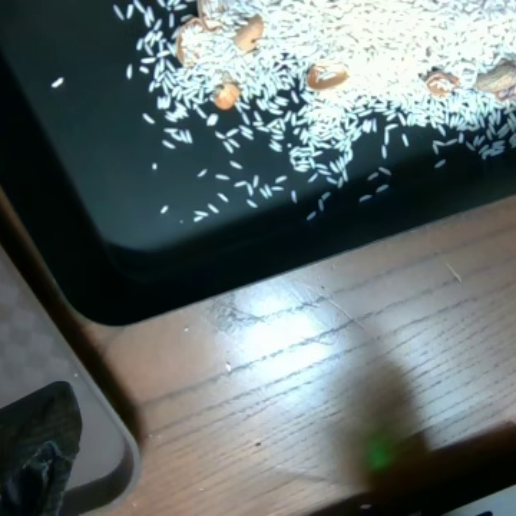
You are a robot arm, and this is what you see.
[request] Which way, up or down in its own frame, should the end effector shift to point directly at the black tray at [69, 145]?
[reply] You'd move up.
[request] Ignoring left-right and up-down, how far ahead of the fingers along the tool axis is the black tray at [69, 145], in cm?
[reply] 16.5 cm or so.
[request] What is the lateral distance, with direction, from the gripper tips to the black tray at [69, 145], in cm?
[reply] About 12.0 cm to the left, I think.
